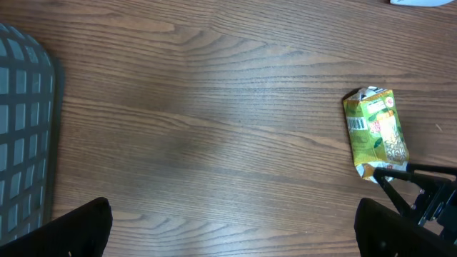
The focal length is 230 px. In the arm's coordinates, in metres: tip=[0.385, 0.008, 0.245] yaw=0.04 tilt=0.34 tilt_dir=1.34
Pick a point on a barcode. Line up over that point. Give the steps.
Barcode: at (355, 122)
Where the gripper would land: (212, 130)
Error right in the image ≈ 0.206 m
Error up in the image ≈ 0.016 m
Image right, in the arm's axes = (cos(yaw), sin(yaw)) = (cos(0.04), sin(0.04)) = (0.999, 0.040)
Image up, in the arm's axes = (-sin(yaw), cos(yaw)) = (-0.040, 0.999)
Move = error right * image right + error up * image up = 0.206 * (0.999, 0.040) + 0.016 * (-0.040, 0.999) = (0.205, 0.024) m
Target = tip + move = (0.385, 0.008) + (0.205, 0.024) = (0.590, 0.032) m
Length of the move = sqrt(0.205^2 + 0.024^2) = 0.206 m
Lined up already (within 0.02 m)? 0.206 >= 0.02, so no
